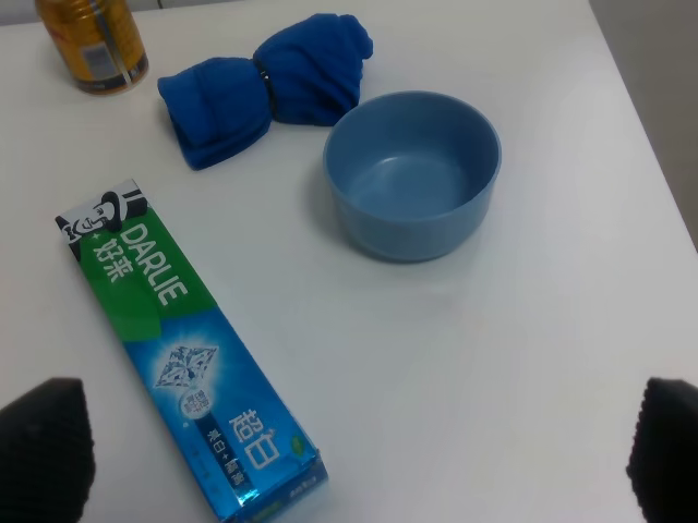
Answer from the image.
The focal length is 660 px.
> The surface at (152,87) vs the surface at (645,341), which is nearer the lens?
the surface at (645,341)
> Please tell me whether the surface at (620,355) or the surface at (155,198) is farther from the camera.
the surface at (155,198)
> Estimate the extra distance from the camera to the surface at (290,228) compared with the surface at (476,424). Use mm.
98mm
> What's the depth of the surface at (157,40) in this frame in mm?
638mm
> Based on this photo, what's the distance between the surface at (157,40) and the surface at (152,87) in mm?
71mm
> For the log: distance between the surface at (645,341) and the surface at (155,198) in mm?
358mm
